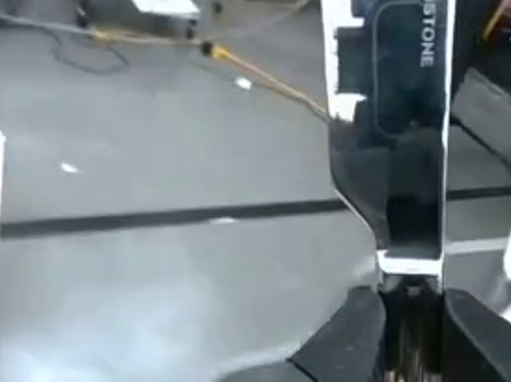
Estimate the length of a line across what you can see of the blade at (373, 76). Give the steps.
Physical size ≈ 1.9 cm
Edge pixels: (326, 75), (449, 79)
Size in the image = √((449 - 326)² + (79 - 75)²) = 123 px
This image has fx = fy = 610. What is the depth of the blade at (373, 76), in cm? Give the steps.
Depth = focal length × physical size / size in the image = 610 × 1.9 / 123 = 9.4 cm
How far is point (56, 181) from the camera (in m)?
1.84
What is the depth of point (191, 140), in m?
2.29
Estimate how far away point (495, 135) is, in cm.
323.3
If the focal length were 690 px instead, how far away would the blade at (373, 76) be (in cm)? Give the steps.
Depth = focal length × physical size / size in the image = 690 × 1.9 / 123 = 10.7 cm
